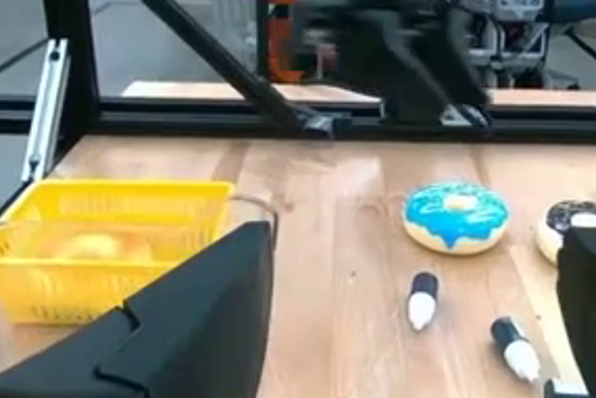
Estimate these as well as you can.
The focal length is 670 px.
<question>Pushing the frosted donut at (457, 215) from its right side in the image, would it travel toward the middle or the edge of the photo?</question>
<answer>the middle</answer>
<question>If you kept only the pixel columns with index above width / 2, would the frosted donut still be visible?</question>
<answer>yes</answer>
